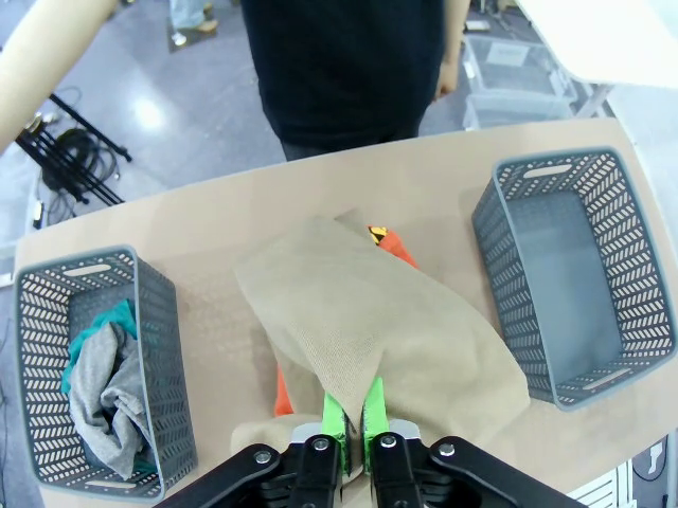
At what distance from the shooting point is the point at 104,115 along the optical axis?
5.263 feet

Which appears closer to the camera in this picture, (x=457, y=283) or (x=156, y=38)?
(x=457, y=283)

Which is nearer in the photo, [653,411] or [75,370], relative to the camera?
[75,370]

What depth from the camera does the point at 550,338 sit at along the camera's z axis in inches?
19.25

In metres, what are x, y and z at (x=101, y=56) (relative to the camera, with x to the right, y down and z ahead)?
(-1.465, -1.293, 1.717)

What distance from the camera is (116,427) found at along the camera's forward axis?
1.137 feet

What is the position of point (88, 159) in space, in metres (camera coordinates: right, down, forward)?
(-1.250, -0.547, 1.526)

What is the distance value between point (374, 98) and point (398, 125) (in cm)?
11.2

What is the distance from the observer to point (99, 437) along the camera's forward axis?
0.328 metres

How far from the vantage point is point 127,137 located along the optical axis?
156.3 cm

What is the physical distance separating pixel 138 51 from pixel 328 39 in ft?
6.410

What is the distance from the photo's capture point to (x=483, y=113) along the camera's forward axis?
1.496 metres

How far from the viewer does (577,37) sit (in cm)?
64.3

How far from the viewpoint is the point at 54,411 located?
0.419 meters

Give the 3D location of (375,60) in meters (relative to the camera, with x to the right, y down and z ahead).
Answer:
(0.045, -0.305, 0.497)

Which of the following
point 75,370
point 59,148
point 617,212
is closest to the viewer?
point 75,370

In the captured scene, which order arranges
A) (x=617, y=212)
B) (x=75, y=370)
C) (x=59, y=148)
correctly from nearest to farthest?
(x=75, y=370), (x=617, y=212), (x=59, y=148)

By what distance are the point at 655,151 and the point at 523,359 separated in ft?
5.562

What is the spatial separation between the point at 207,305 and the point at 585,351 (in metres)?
0.554

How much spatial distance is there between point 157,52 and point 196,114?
24.09 inches

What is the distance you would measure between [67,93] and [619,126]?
2.544 meters

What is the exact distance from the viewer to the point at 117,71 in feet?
5.507

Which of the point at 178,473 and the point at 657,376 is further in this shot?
the point at 657,376
